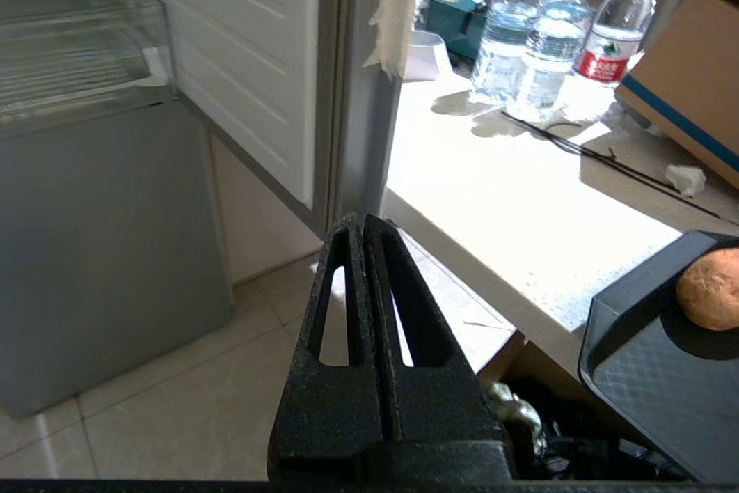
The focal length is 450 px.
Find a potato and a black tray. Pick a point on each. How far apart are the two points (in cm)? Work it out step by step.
Potato: pixel (721, 287), depth ~ 38.2 cm
Black tray: pixel (655, 402), depth ~ 35.6 cm
Offset in the image plane ~ 11.6 cm
Depth offset = 38.2 - 35.6 = 2.6 cm
Straight-line distance = sqrt(offset in the image plane**2 + depth offset**2) = sqrt(11.6**2 + 2.6**2) = 11.9 cm
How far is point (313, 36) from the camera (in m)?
0.39
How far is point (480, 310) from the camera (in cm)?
140.5
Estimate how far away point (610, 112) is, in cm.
68.4
